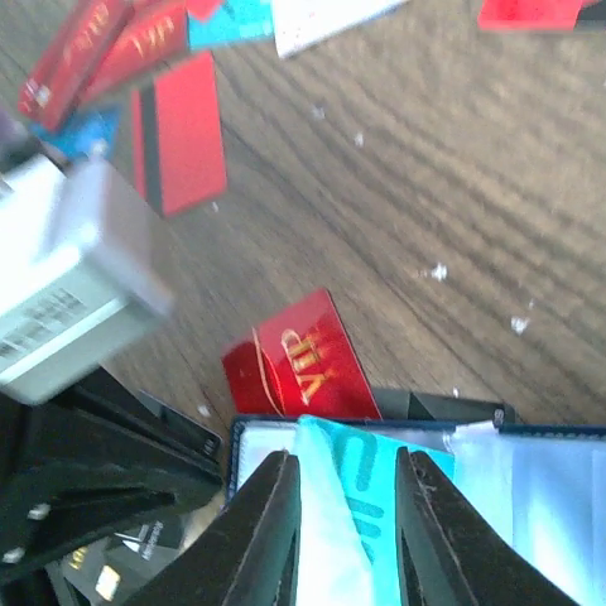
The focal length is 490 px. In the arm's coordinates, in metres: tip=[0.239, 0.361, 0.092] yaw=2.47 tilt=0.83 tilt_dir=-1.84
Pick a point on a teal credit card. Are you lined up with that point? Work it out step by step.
Teal credit card: at (373, 505)
Where the gripper would land if lowered vertically: (435, 473)
Error right in the image: about -0.016 m
Error up in the image: about -0.009 m
Image right, in the arm's axes = (cos(yaw), sin(yaw)) = (cos(2.47), sin(2.47)) = (-0.783, 0.622)
Image up, in the arm's axes = (-sin(yaw), cos(yaw)) = (-0.622, -0.783)
Move = error right * image right + error up * image up = -0.016 * (-0.783, 0.622) + (-0.009) * (-0.622, -0.783) = (0.018, -0.003) m
Target = tip + move = (0.239, 0.361) + (0.018, -0.003) = (0.257, 0.358) m
Length of the move = sqrt(0.018^2 + (-0.003)^2) = 0.018 m
Lined up (within 0.02 m)? 0.018 < 0.02, so yes
